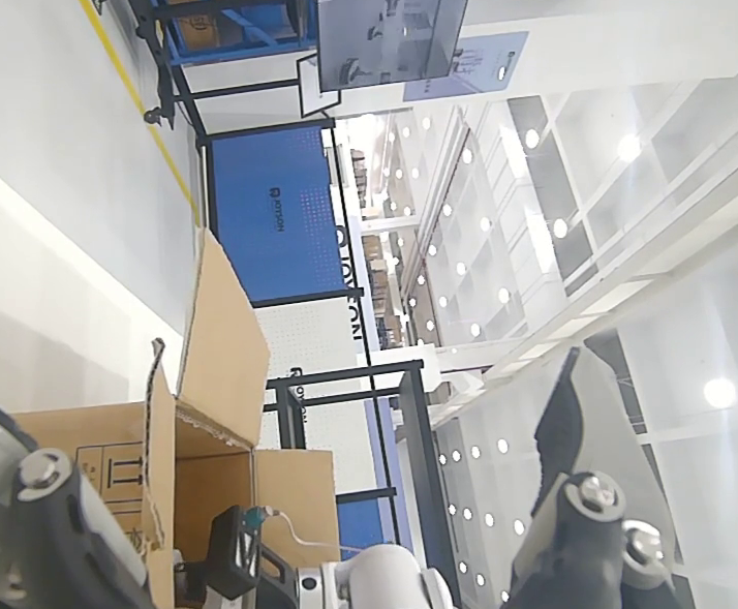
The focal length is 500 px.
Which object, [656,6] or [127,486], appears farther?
[656,6]

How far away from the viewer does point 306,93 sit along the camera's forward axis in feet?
11.048

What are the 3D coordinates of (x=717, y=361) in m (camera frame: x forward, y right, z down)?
(4.564, 3.115, 0.508)

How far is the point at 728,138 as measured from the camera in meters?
4.308

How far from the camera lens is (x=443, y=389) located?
649.4cm

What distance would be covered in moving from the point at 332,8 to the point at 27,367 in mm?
2724

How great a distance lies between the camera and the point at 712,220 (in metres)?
4.485

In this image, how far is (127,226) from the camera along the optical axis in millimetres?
2294

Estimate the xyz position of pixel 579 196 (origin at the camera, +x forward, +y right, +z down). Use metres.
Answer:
(5.240, 2.127, -1.085)

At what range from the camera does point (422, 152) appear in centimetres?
581.9

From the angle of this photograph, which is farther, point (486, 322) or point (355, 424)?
point (486, 322)

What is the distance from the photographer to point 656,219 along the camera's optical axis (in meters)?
4.701

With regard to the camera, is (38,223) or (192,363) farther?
(38,223)

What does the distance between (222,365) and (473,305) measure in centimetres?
613.6

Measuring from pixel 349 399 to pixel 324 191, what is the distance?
2.605 m

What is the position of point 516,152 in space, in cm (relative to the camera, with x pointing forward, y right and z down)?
(560.2, 159.5, -164.7)

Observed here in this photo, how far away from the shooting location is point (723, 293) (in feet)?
15.291

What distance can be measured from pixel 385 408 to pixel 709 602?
3672mm

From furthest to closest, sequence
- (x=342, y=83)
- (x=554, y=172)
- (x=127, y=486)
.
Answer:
(x=554, y=172)
(x=342, y=83)
(x=127, y=486)

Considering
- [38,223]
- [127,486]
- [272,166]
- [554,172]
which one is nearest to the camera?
[127,486]

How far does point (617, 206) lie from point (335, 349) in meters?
3.285

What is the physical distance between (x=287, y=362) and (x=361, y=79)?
1.870 metres

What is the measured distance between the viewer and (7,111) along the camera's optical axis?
1.428m
